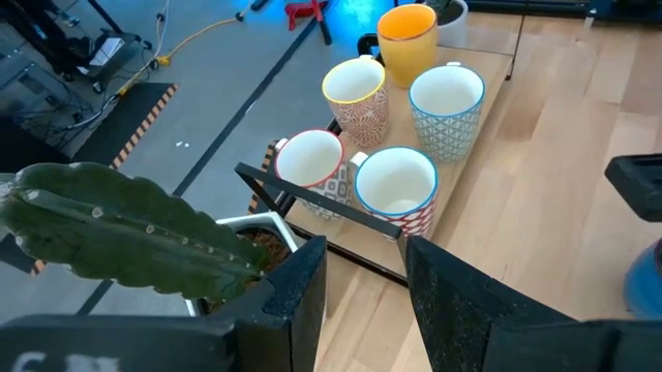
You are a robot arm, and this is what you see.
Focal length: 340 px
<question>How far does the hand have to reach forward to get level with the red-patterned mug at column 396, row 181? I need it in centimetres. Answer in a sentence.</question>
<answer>Measured along the approach axis, the fingertips are short of the red-patterned mug at column 396, row 181 by 26.9 cm.</answer>
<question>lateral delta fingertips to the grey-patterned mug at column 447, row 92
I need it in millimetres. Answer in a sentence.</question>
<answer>To line the gripper up with the grey-patterned mug at column 447, row 92, it needs to move 130 mm right.</answer>
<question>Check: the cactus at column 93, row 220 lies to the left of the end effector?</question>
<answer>yep</answer>
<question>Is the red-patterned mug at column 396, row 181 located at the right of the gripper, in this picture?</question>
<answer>yep</answer>
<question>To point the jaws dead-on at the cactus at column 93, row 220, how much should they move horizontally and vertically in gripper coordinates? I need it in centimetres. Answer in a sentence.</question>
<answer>In the gripper's frame, pointing the fingers straight at the cactus at column 93, row 220 calls for a shift of 14.7 cm left and 2.5 cm down.</answer>
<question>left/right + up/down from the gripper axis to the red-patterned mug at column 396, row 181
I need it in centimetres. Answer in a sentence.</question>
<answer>In the gripper's frame, pointing the fingers straight at the red-patterned mug at column 396, row 181 calls for a shift of 6.1 cm right and 6.7 cm down.</answer>
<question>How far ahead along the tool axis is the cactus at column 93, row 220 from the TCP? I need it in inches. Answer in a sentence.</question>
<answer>The approach-axis offset between the TCP and the cactus at column 93, row 220 is 2.9 in.</answer>
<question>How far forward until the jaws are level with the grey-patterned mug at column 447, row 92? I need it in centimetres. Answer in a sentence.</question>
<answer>Looking down the gripper's axis, the fingertips are behind the grey-patterned mug at column 447, row 92 by 33.7 cm.</answer>
